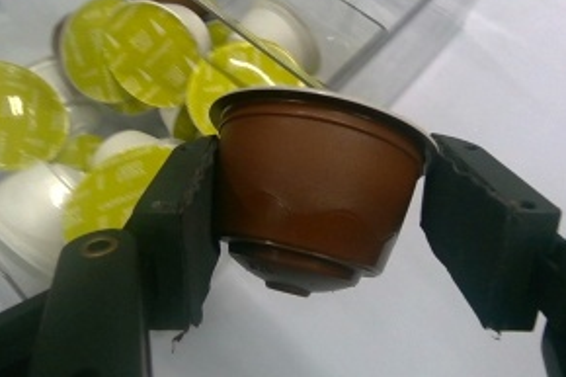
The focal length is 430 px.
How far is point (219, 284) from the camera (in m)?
0.229
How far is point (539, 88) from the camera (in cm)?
29.9
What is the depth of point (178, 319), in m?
0.070
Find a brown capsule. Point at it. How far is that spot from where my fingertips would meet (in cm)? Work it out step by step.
Where the fingertips would meet: pixel (319, 166), depth ≈ 11.2 cm
Brown capsule: pixel (313, 192), depth ≈ 7.7 cm
Ahead = object depth − fingertip depth = 7.7 − 11.2 = -3.5 cm
Right of the fingertips ≈ -0.4 cm
Down from the fingertips ≈ 0.3 cm
Distance = √(ahead² + right² + down²) = √((-3.5)² + (-0.4)² + 0.3²) = 3.5 cm
